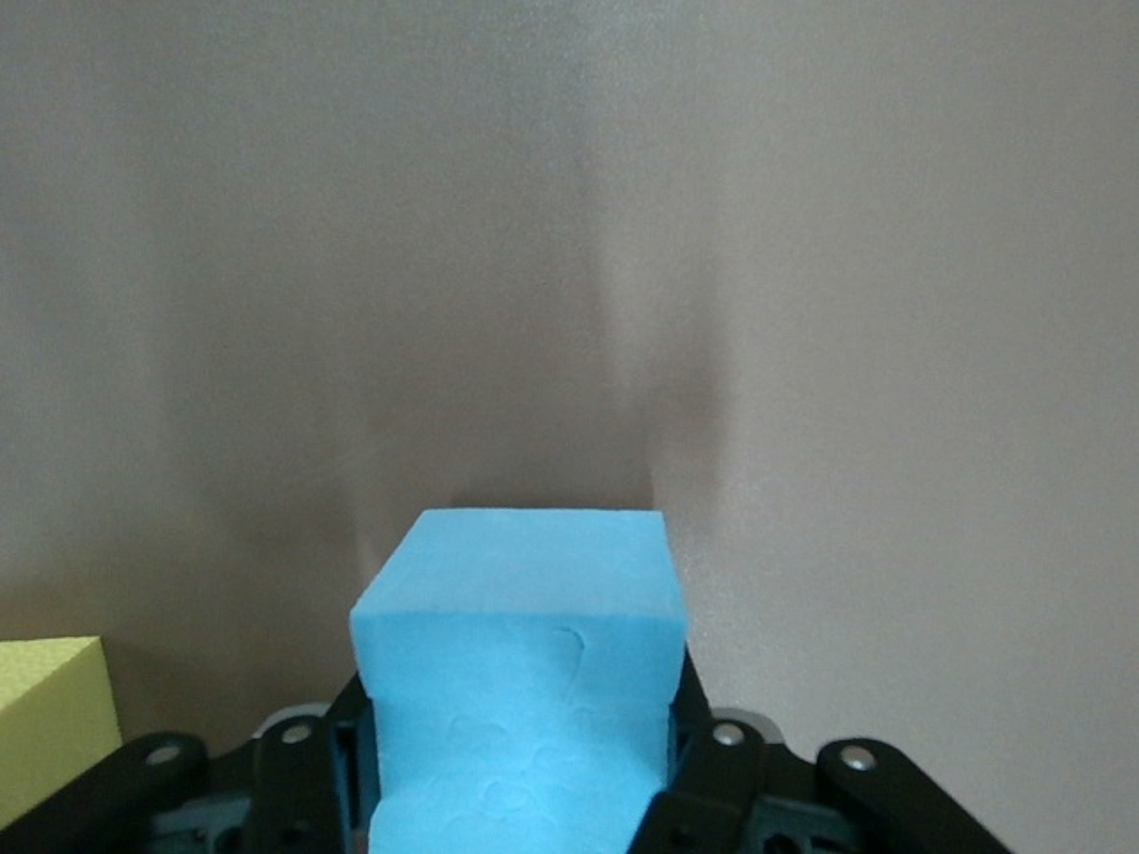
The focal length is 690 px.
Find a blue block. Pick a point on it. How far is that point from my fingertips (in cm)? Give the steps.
Where the fingertips would meet: at (531, 695), depth ~ 16.4 cm
Blue block: at (520, 632), depth ~ 12.0 cm
Ahead = object depth - fingertip depth = 12.0 - 16.4 = -4.4 cm
Right of the fingertips ~ 0.1 cm
Down from the fingertips ~ -2.8 cm
Straight-line distance = sqrt(ahead**2 + right**2 + down**2) = sqrt((-4.4)**2 + 0.1**2 + (-2.8)**2) = 5.2 cm
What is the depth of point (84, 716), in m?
0.183
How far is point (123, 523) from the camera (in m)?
0.183
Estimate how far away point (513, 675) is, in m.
0.122
